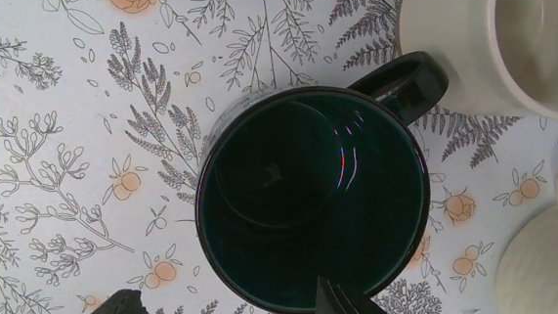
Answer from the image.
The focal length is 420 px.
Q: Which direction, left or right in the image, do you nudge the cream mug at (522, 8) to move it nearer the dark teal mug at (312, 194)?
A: left
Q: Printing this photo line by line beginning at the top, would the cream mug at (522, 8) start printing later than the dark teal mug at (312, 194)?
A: no
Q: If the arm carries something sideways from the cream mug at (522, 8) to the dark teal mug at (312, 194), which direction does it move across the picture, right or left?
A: left
